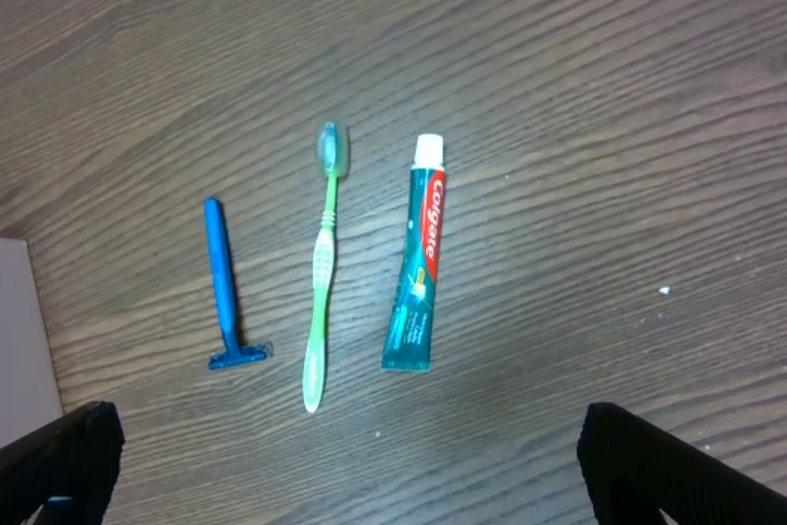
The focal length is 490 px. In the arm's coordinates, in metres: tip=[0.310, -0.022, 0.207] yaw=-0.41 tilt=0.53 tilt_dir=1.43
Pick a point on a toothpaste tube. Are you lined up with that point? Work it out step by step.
Toothpaste tube: at (412, 316)
Where the gripper would land: (396, 337)
Offset right in the picture ≈ 0.010 m
Offset up in the picture ≈ 0.012 m
Picture right, in the arm's axes = (cos(yaw), sin(yaw)) = (cos(-0.41), sin(-0.41)) = (0.917, -0.399)
Picture up, in the arm's axes = (-sin(yaw), cos(yaw)) = (0.399, 0.917)
Move = offset right × picture right + offset up × picture up = 0.010 × (0.917, -0.399) + 0.012 × (0.399, 0.917) = (0.014, 0.007) m
Target = tip + move = (0.310, -0.022) + (0.014, 0.007) = (0.324, -0.015) m
Distance to move = √(0.014² + 0.007²) = 0.016 m
Lined up (within 0.02 m)? 0.016 < 0.02, so yes
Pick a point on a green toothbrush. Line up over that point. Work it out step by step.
Green toothbrush: at (333, 136)
Where the gripper would land: (396, 337)
Offset right in the picture ≈ -0.039 m
Offset up in the picture ≈ 0.126 m
Picture right, in the arm's axes = (cos(yaw), sin(yaw)) = (cos(-0.41), sin(-0.41)) = (0.917, -0.399)
Picture up, in the arm's axes = (-sin(yaw), cos(yaw)) = (0.399, 0.917)
Move = offset right × picture right + offset up × picture up = -0.039 × (0.917, -0.399) + 0.126 × (0.399, 0.917) = (0.015, 0.131) m
Target = tip + move = (0.310, -0.022) + (0.015, 0.131) = (0.325, 0.109) m
Distance to move = √(0.015² + 0.131²) = 0.132 m
Lined up to begin with (within 0.02 m)? 0.132 ≥ 0.02, so no
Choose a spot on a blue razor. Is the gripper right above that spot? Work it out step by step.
Blue razor: at (239, 354)
Where the gripper would land: (396, 337)
Offset right in the picture ≈ -0.103 m
Offset up in the picture ≈ -0.014 m
Picture right, in the arm's axes = (cos(yaw), sin(yaw)) = (cos(-0.41), sin(-0.41)) = (0.917, -0.399)
Picture up, in the arm's axes = (-sin(yaw), cos(yaw)) = (0.399, 0.917)
Move = offset right × picture right + offset up × picture up = -0.103 × (0.917, -0.399) + (-0.014) × (0.399, 0.917) = (-0.100, 0.028) m
Target = tip + move = (0.310, -0.022) + (-0.100, 0.028) = (0.210, 0.006) m
Distance to move = √((-0.100)² + 0.028²) = 0.104 m
Lined up (within 0.02 m)? 0.104 ≥ 0.02, so no
